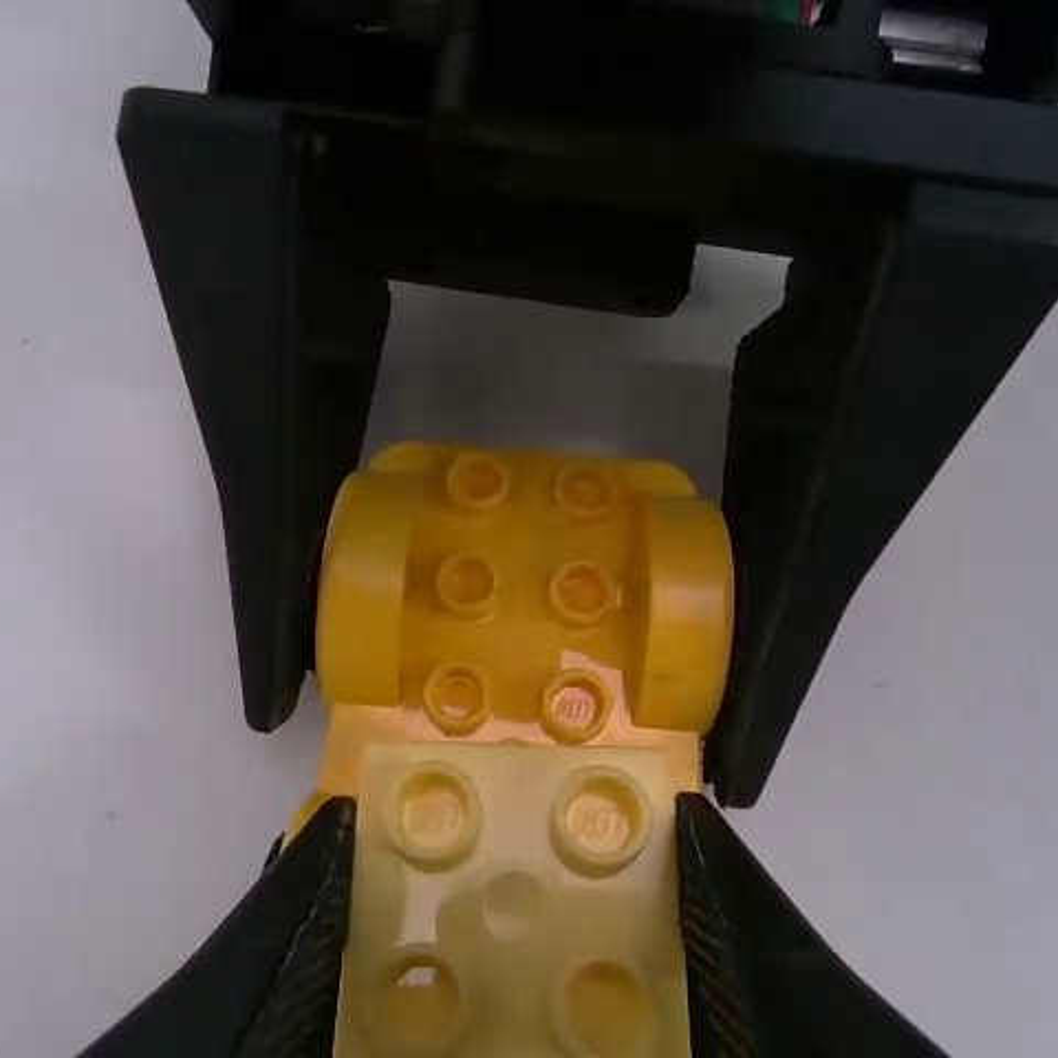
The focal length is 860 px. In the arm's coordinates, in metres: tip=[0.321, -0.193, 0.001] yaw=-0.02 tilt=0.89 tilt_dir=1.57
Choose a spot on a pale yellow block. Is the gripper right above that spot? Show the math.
Pale yellow block: pixel (512, 937)
Going straight down, the gripper lands at: (499, 849)
Error right in the image ≈ 0.001 m
Error up in the image ≈ -0.009 m
Image right, in the arm's axes = (cos(yaw), sin(yaw)) = (cos(-0.02), sin(-0.02)) = (1.000, -0.020)
Image up, in the arm's axes = (-sin(yaw), cos(yaw)) = (0.020, 1.000)
Move = error right × image right + error up × image up = 0.001 × (1.000, -0.020) + (-0.009) × (0.020, 1.000) = (0.001, -0.009) m
Goal = tip + move = (0.321, -0.193) + (0.001, -0.009) = (0.322, -0.202) m
Distance to move = √(0.001² + (-0.009)²) = 0.009 m
Lined up (within 0.02 m)? 0.009 < 0.02, so yes
